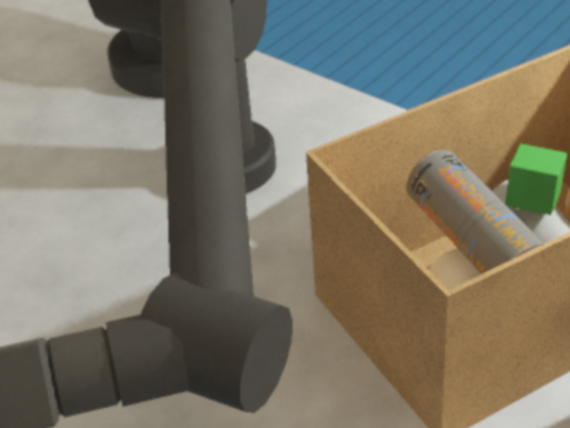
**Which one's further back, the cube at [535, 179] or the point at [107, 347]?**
cube at [535, 179]

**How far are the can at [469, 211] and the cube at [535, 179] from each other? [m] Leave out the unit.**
0.074

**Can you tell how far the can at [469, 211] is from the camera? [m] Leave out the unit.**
0.857

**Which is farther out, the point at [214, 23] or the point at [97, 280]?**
point at [97, 280]

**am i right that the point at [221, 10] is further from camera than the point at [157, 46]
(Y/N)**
N

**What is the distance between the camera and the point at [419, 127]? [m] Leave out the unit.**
0.935

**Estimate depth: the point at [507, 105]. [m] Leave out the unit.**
0.979

